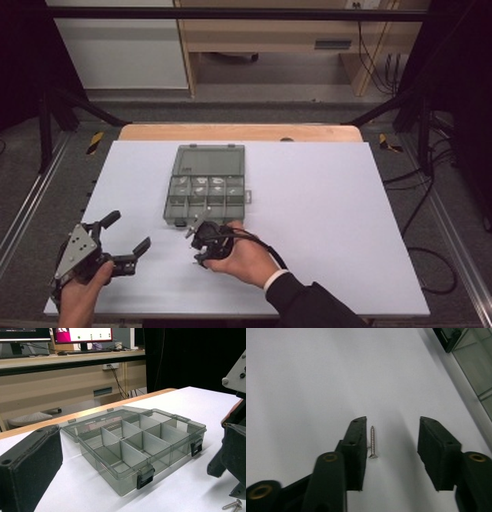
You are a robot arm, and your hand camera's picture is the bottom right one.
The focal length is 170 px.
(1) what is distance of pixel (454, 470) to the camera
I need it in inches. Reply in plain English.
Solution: The z-distance from the camera to pixel (454, 470) is 2.8 inches.
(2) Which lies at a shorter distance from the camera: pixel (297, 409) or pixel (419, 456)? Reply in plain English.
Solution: Looking at pixel (297, 409) and pixel (419, 456), the camera sits closer to pixel (419, 456).
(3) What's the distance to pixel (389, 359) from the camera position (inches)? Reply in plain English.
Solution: The distance between the camera and pixel (389, 359) comes out to 5.6 inches.
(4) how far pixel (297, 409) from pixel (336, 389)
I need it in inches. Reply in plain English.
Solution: Taking depth into account, pixel (297, 409) and pixel (336, 389) are 1.4 inches apart.
